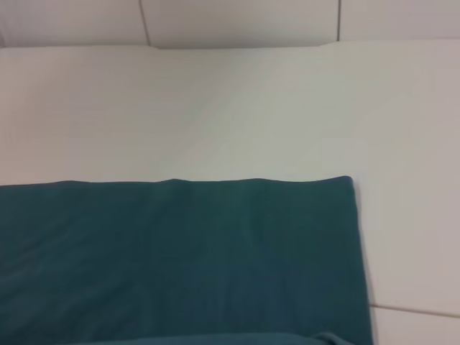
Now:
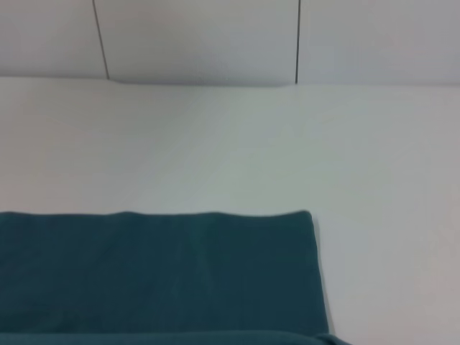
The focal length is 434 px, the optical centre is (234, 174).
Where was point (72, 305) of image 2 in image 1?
[130, 267]
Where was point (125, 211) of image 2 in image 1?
[172, 179]
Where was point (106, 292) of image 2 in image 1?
[159, 256]
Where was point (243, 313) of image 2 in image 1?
[286, 276]
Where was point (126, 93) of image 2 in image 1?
[167, 59]
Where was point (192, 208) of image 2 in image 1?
[235, 174]
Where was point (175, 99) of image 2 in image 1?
[215, 63]
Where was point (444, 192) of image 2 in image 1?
out of view
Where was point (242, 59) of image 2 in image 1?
[282, 18]
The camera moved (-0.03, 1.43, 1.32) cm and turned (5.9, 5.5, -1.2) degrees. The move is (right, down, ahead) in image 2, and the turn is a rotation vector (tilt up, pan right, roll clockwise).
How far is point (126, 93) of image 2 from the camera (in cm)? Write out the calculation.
In image 1: (167, 59)
Lens distortion: small
Corrected for the turn = (167, 59) rotated by (-5.9, -5.5, 1.2) degrees = (127, 102)
Parallax in y = 102 - 93 = 9 px, too small to triangulate
Depth by eye ≈ 81.4 cm
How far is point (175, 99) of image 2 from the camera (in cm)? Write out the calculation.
In image 1: (215, 63)
Lens distortion: small
Corrected for the turn = (215, 63) rotated by (-5.9, -5.5, 1.2) degrees = (176, 108)
Parallax in y = 108 - 99 = 9 px, too small to triangulate
Depth by eye ≈ 77.9 cm
